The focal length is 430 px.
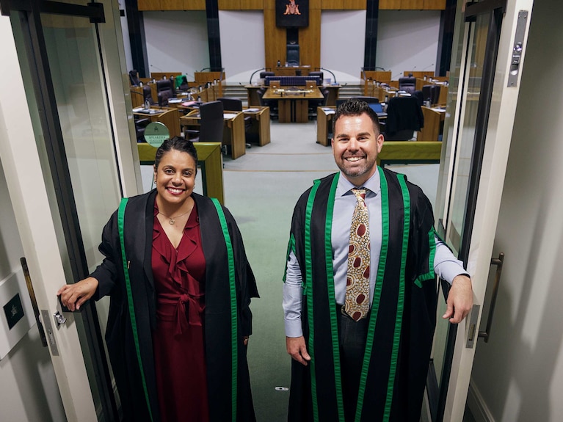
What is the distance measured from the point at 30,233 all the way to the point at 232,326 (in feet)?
2.63

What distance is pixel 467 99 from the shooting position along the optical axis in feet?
5.55

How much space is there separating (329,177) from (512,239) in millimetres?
826

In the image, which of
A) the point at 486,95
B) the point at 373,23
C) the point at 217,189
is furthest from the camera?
the point at 373,23

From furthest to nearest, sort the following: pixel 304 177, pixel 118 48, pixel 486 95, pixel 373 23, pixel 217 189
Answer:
1. pixel 373 23
2. pixel 304 177
3. pixel 217 189
4. pixel 118 48
5. pixel 486 95

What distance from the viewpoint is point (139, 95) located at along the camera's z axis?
9.28 meters

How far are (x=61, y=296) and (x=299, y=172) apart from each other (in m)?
5.08

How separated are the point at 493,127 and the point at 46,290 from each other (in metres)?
1.37

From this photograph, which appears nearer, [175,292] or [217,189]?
[175,292]

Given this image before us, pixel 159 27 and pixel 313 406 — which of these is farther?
pixel 159 27

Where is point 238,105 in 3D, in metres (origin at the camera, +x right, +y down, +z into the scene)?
(-0.76, -1.86, 7.56)

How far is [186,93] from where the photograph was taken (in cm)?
936

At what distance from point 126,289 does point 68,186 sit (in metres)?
0.42

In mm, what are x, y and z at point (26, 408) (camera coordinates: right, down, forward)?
(-932, 723, 1571)

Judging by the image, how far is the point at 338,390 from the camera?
1.69 meters

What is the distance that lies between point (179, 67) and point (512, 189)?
1580 centimetres

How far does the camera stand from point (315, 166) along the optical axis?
21.6 feet

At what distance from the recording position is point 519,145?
1698 millimetres

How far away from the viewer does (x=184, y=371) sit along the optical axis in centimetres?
172

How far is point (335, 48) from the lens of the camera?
14.7 m

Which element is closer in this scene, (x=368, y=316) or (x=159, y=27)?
(x=368, y=316)

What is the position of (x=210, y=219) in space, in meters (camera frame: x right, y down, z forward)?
(-0.27, 0.03, 1.61)

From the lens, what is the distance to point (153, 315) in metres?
1.60
